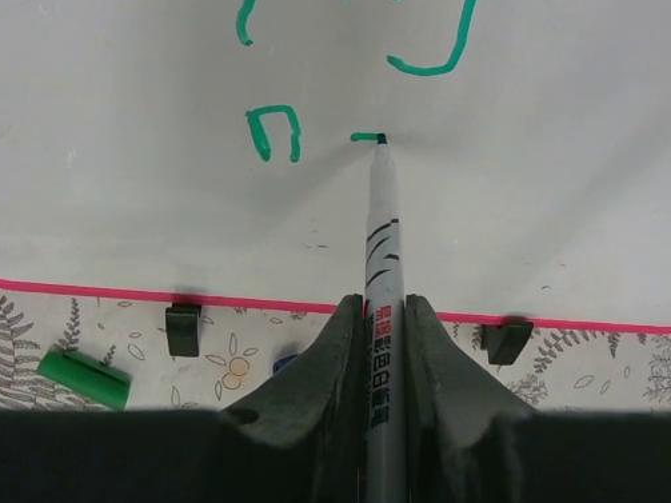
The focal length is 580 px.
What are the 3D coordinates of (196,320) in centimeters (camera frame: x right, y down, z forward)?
(-5.8, 3.0, 25.4)

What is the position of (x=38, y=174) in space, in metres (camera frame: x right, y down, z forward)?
(-0.101, -0.027, 0.205)

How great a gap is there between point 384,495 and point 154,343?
21.3 centimetres

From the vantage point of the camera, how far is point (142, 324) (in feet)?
0.93

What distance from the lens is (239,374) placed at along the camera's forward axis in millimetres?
289

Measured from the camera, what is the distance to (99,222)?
0.735 ft

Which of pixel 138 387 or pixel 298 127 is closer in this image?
pixel 298 127

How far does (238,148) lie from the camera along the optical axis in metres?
0.19

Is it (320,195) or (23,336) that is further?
(23,336)

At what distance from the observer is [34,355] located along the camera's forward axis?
0.918 ft

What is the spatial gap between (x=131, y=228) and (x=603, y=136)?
174 millimetres

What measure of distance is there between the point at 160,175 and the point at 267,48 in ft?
0.22

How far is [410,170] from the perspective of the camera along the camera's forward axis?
0.20 meters

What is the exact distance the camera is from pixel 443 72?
0.17 metres

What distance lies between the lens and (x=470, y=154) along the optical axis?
0.622 feet

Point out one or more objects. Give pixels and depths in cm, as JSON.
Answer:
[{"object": "green marker", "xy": [383, 259], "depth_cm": 15.1}]

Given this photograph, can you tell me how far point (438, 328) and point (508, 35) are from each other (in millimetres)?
89

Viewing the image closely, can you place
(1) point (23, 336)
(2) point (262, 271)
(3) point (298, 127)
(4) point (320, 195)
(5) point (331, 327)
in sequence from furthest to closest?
(1) point (23, 336)
(2) point (262, 271)
(4) point (320, 195)
(3) point (298, 127)
(5) point (331, 327)
